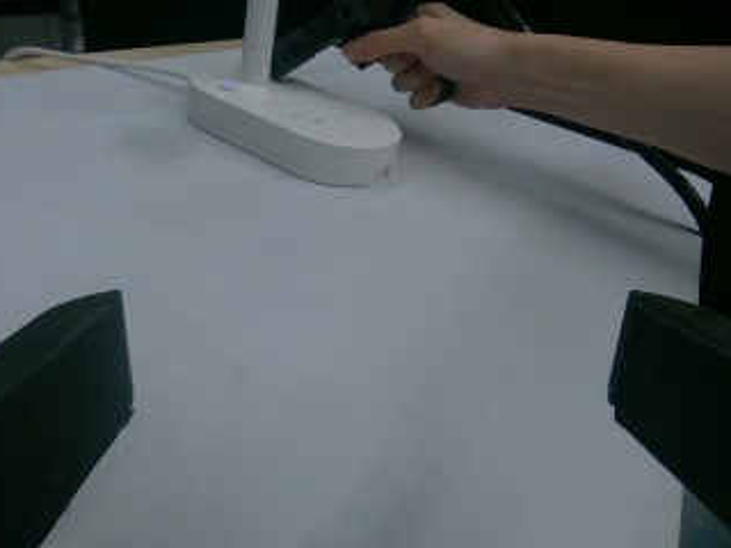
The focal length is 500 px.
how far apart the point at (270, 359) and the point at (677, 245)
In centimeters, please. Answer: 32.6 centimeters.
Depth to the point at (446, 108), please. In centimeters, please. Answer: 52.9 centimeters.
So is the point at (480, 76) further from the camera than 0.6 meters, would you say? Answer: No.
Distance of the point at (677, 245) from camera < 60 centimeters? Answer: Yes.
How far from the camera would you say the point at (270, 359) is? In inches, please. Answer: 7.9 inches.
